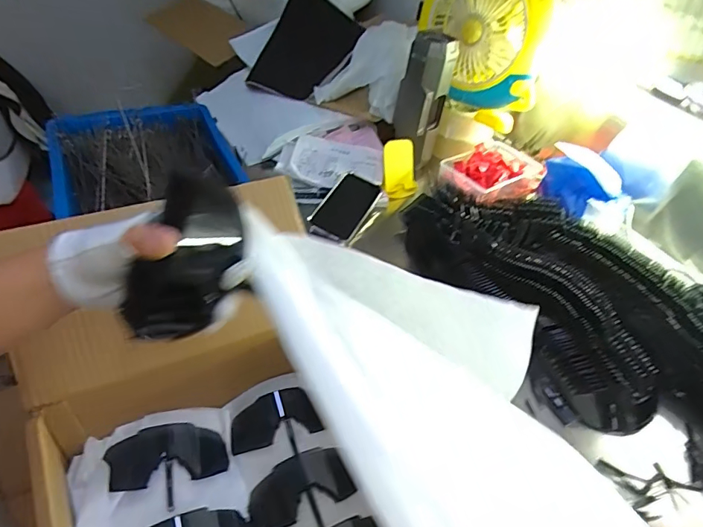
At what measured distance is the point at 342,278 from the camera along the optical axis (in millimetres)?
428

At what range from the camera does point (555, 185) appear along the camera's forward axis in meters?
0.859

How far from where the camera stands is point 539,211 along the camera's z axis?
2.509 feet

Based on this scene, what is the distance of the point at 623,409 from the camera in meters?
0.533

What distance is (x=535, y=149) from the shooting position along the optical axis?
102.5 cm

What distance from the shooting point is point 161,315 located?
1.139ft

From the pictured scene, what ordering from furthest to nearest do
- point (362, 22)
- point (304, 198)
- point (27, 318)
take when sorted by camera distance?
point (362, 22) > point (304, 198) > point (27, 318)

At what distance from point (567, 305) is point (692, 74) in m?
0.458

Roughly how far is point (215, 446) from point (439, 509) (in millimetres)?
348

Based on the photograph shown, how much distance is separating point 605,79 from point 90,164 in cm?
104.0

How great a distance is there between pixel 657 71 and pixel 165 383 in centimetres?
110.0

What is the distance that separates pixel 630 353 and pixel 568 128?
0.697 meters

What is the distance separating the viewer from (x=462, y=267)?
2.132 ft

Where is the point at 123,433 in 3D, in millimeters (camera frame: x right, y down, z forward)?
(-242, 181, 490)

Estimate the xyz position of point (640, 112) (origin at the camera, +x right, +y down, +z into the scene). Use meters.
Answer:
(0.645, -0.339, 1.033)

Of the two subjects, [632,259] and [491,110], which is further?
[491,110]

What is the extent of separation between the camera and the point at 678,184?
85.6cm

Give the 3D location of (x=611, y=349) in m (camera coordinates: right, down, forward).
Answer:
(0.313, 0.104, 0.557)

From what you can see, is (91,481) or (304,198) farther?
(304,198)

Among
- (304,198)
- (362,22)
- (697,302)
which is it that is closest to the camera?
(697,302)

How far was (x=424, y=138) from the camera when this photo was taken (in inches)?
34.34

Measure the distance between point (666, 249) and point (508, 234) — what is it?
1.120 ft

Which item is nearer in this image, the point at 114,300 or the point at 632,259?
the point at 114,300
